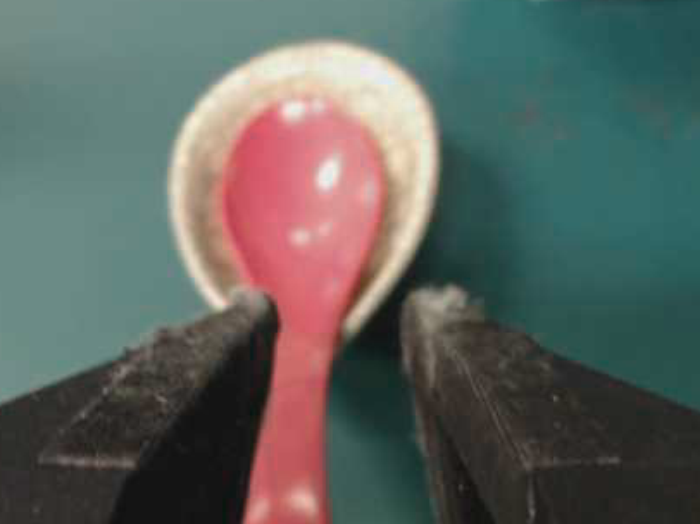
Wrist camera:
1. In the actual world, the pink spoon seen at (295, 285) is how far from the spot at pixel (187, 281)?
Measured in 3D, the distance from the pink spoon seen at (295, 285) to the spot at pixel (187, 281) is 5.0 cm.
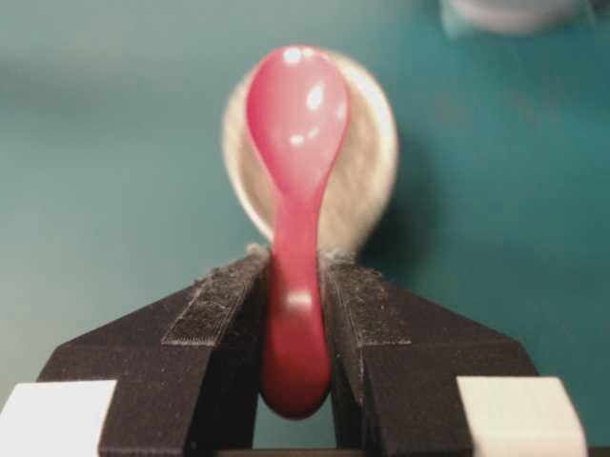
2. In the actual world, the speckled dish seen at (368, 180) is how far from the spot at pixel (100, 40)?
Measured in 3D, the distance from the speckled dish seen at (368, 180) to the spot at pixel (100, 40) is 19.3 cm.
